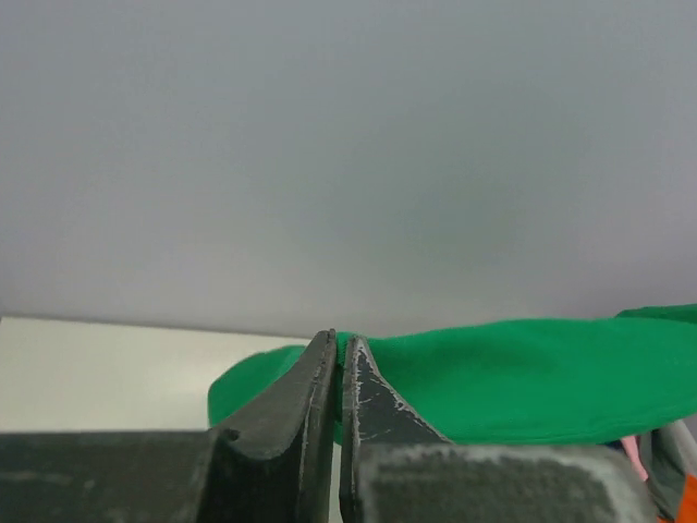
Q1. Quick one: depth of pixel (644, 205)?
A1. Approximately 0.636 m

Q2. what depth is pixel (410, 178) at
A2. Approximately 0.560 m

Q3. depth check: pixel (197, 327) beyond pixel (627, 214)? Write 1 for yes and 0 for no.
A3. 1

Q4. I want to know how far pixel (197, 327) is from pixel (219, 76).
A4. Approximately 0.426 m

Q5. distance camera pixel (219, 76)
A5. Approximately 0.447 m

